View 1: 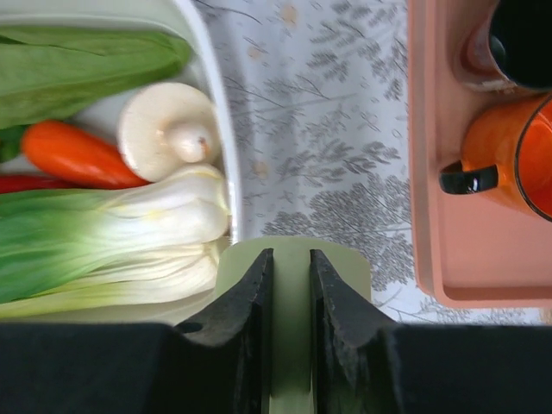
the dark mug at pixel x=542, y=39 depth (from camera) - 21.9 cm
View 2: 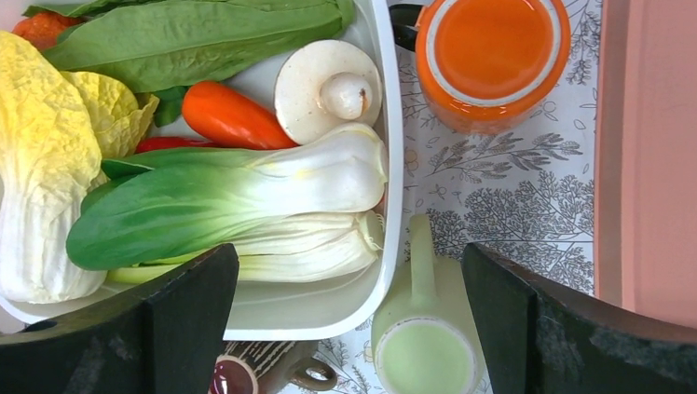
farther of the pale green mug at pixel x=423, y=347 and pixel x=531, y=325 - The pale green mug at pixel x=423, y=347
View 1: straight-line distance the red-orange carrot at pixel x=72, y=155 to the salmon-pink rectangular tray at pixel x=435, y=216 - 29.0 cm
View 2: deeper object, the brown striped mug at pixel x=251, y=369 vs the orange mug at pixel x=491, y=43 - The brown striped mug
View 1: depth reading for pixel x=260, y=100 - 32.4 cm
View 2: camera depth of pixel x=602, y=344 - 6.6 cm
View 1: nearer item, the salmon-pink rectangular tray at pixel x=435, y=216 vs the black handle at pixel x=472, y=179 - The black handle
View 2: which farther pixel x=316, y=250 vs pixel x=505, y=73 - Pixel x=316, y=250
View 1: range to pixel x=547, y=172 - 29.2 cm
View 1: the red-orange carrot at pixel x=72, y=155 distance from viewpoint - 30.2 cm
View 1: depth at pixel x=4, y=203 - 27.4 cm
